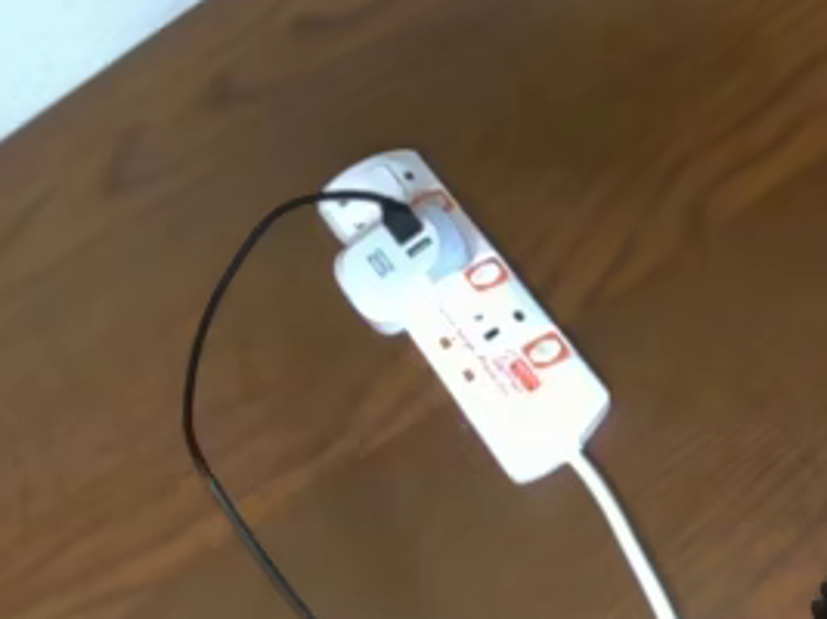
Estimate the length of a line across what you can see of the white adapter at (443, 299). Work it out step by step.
Actual size ≈ 20.5 cm
Opposite edges: (344, 175), (572, 460)
Size in pixels = √((572 − 344)² + (460 − 175)²) = 365 px
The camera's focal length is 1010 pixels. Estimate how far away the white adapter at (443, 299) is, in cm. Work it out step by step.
Distance from the camera = focal length × actual size ÷ size in pixels = 1010 × 20.5 ÷ 365 = 56.7 cm
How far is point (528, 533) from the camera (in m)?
0.510
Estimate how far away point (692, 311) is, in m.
0.527
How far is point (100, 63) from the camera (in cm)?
72.8
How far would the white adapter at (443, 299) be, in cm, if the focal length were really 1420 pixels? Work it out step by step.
Distance from the camera = focal length × actual size ÷ size in pixels = 1420 × 20.5 ÷ 365 = 79.8 cm
